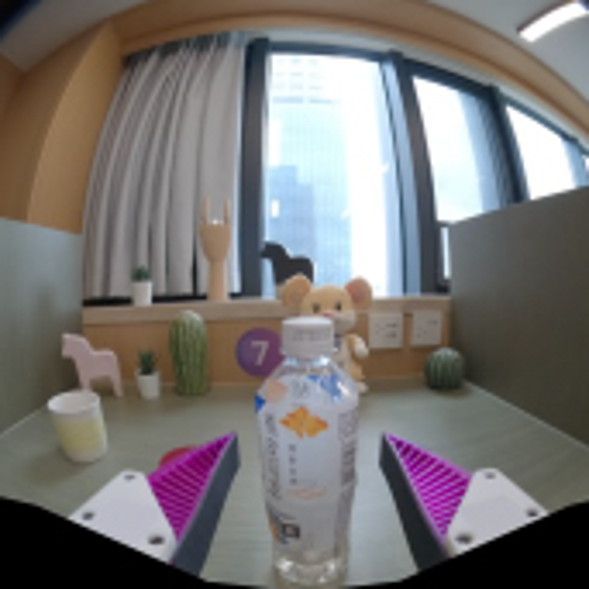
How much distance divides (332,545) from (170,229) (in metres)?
1.004

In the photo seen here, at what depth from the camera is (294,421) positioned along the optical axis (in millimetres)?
144

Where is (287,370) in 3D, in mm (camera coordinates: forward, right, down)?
(161, -4, 41)

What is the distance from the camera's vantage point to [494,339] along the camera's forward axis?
0.528m

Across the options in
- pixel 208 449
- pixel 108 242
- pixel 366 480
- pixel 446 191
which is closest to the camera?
pixel 208 449

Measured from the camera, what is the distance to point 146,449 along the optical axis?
1.223ft

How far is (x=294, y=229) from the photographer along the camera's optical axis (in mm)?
1310

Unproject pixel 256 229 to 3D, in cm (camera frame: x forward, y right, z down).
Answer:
(119.6, -15.3, -26.6)

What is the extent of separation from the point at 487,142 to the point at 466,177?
0.388 metres

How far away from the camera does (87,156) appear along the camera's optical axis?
945 mm

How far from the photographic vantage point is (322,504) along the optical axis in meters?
0.145

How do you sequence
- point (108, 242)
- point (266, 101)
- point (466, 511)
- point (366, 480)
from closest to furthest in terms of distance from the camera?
point (466, 511) → point (366, 480) → point (108, 242) → point (266, 101)

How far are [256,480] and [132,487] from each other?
0.936ft

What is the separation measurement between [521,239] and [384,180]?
1050 millimetres

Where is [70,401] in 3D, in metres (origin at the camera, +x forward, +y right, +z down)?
(0.352, -0.357, 0.158)

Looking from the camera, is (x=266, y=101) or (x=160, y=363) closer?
(x=160, y=363)

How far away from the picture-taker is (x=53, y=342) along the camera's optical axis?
52.8 centimetres

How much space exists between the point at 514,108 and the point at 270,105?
165.8 centimetres

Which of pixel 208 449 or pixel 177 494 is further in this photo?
pixel 208 449

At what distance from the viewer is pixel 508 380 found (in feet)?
1.536

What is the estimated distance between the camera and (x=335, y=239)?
4.415ft

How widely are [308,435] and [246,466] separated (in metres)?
0.267

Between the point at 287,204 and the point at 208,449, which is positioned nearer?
the point at 208,449
